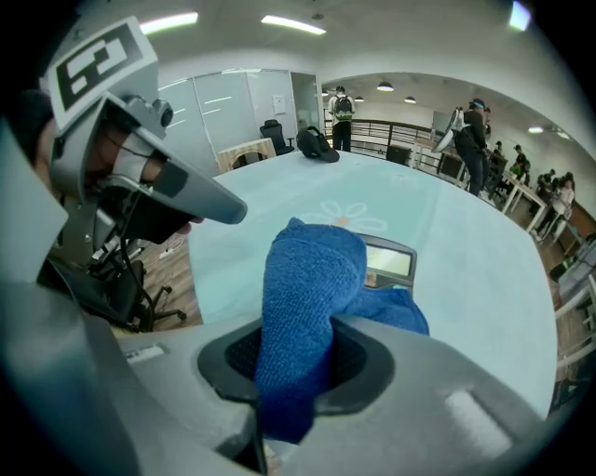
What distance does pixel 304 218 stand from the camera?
0.844 feet

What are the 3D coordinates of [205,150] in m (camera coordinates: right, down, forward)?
(-1.889, -1.780, 2.191)

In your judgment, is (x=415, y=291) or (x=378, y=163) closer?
(x=415, y=291)

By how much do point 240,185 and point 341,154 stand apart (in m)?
0.500

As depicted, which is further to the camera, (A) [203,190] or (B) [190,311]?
(B) [190,311]

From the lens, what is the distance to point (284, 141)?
2.829 metres

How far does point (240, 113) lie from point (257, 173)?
307.8 cm

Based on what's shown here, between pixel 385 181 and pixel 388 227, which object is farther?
pixel 385 181

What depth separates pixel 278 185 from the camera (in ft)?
1.281

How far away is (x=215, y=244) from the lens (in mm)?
234

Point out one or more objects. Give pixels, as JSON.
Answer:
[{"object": "cloth", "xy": [307, 297]}]

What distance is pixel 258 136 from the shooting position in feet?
8.791

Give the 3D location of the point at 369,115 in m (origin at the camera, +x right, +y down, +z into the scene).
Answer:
(1.899, -3.430, 2.890)

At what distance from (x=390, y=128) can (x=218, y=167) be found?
4063mm

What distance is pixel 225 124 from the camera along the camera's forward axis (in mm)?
2149

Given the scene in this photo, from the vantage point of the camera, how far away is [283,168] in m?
0.516

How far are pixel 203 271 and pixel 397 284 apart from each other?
25.6cm

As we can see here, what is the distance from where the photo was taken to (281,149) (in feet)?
9.011
